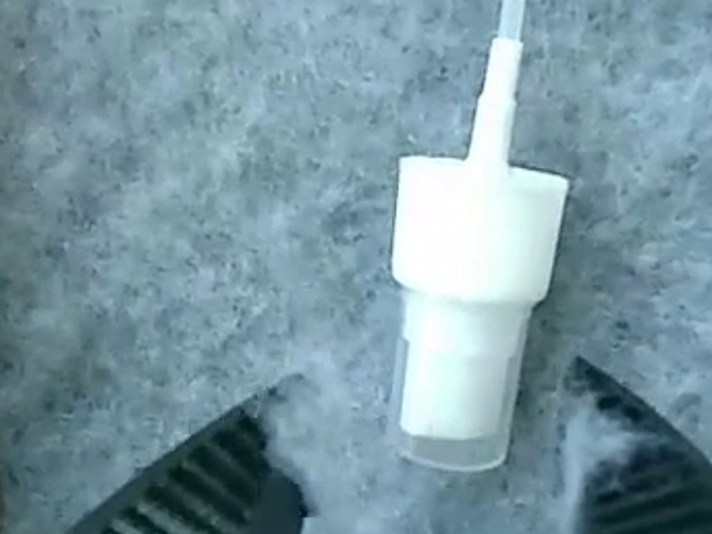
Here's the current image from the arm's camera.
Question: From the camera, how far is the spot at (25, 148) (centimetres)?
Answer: 16.6 cm.

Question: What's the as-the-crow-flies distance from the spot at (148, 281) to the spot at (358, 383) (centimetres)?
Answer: 4.1 cm.

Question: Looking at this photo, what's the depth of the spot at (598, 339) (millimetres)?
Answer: 136 mm.

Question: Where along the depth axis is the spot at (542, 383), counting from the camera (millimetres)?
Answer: 140 mm.

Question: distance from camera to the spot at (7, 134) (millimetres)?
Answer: 166 mm.

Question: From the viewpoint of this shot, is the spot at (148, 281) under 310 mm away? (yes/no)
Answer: Yes.

